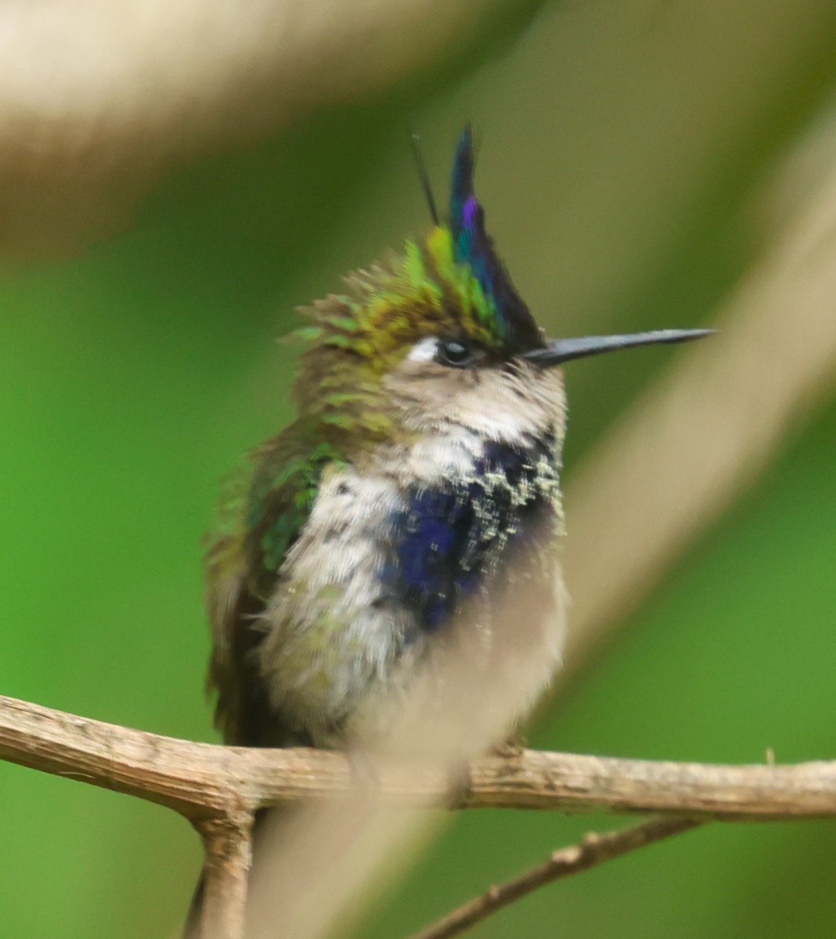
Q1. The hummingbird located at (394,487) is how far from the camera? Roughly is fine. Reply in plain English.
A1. The camera is separated from the hummingbird located at (394,487) by 13 centimeters.

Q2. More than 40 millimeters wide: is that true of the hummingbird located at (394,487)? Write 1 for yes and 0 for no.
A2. 0

